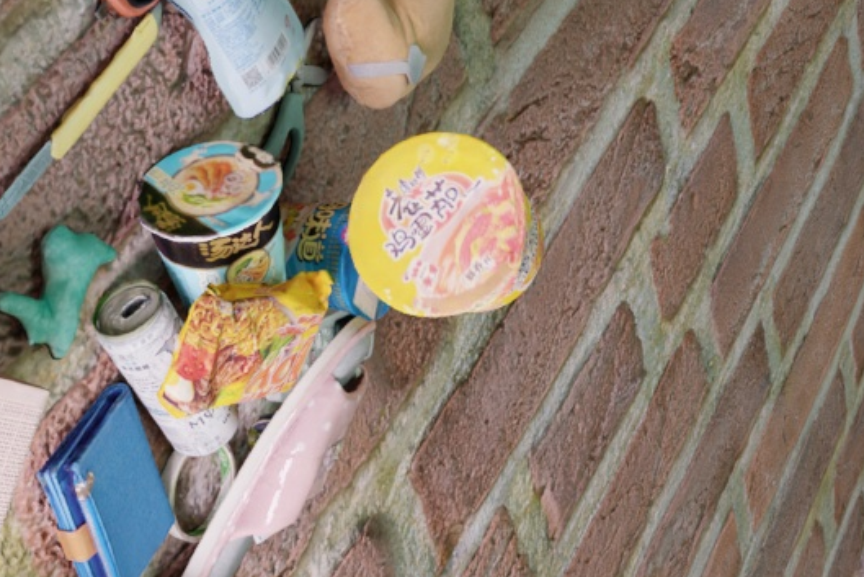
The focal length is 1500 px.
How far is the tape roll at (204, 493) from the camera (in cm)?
119.2
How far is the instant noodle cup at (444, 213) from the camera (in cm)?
114.3
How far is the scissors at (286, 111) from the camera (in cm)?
120.4
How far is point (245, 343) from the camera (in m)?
1.052
